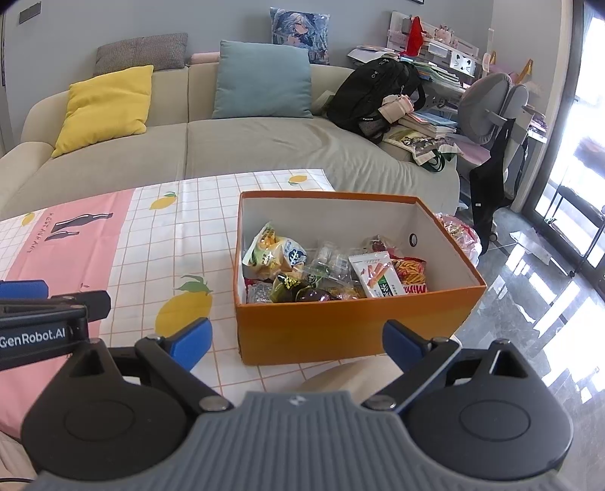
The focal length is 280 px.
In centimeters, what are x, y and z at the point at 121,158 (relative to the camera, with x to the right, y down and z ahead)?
(-57.5, -31.0, 74.4)

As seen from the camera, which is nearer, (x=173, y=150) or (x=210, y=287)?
(x=210, y=287)

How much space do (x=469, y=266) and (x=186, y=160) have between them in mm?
796

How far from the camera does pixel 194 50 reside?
1118mm

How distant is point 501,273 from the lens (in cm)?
121.2

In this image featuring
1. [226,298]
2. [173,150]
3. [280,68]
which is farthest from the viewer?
[280,68]

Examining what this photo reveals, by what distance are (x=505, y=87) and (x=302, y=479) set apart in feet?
4.664

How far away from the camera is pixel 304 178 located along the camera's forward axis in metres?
0.719

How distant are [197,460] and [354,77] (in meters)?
1.330

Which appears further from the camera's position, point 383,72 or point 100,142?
point 383,72

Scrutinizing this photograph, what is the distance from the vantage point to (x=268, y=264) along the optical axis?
380 millimetres

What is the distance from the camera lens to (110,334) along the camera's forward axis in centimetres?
31.8

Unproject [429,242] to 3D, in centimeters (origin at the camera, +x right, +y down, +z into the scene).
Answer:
(20.7, -2.0, 41.8)

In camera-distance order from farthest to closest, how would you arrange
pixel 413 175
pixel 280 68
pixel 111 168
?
pixel 280 68, pixel 413 175, pixel 111 168

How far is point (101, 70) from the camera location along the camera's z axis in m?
0.903

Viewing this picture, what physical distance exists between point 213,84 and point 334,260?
3.869 feet

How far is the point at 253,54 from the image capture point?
1.043m

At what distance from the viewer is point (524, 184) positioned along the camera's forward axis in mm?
1561

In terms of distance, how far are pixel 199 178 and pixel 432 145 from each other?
0.839m

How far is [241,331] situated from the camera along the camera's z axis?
0.269 m

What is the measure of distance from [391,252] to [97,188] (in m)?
0.757

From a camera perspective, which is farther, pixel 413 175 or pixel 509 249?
pixel 509 249

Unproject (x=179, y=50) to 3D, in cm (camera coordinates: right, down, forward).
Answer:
(-59.6, -101.5, 104.0)
